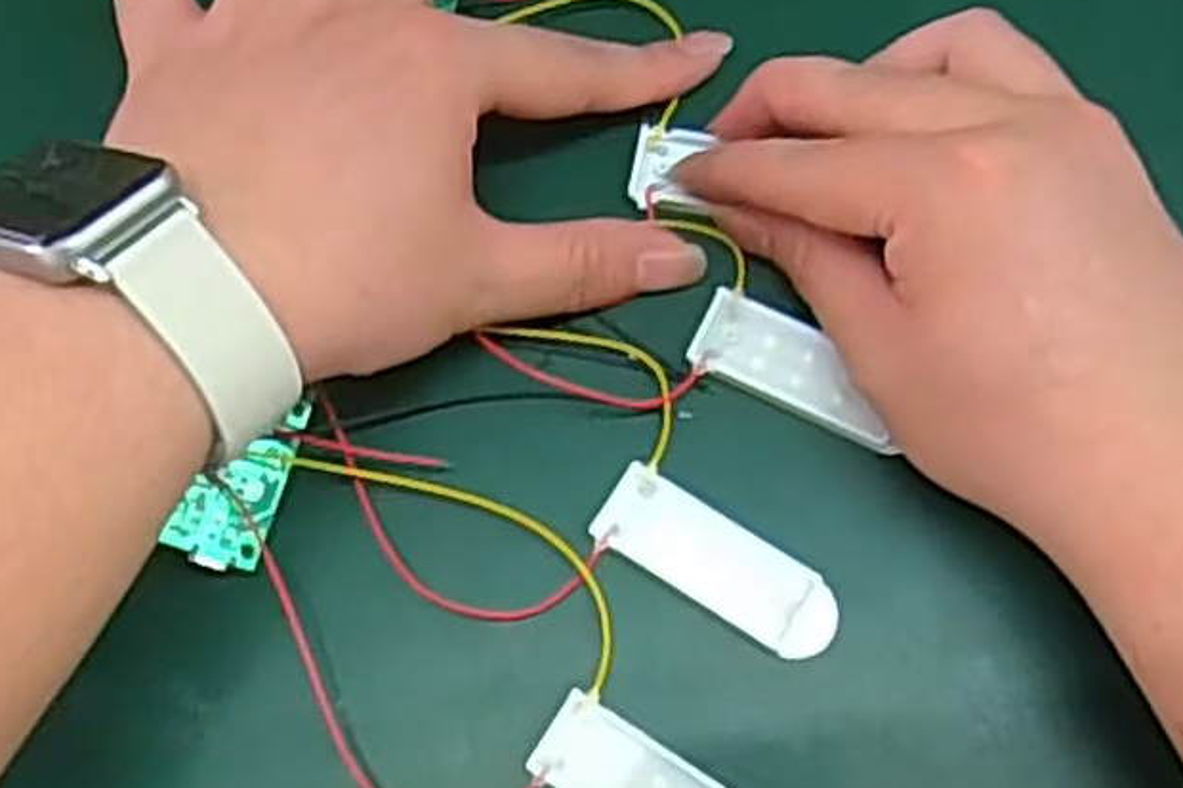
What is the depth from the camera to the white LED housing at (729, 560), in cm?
30.0
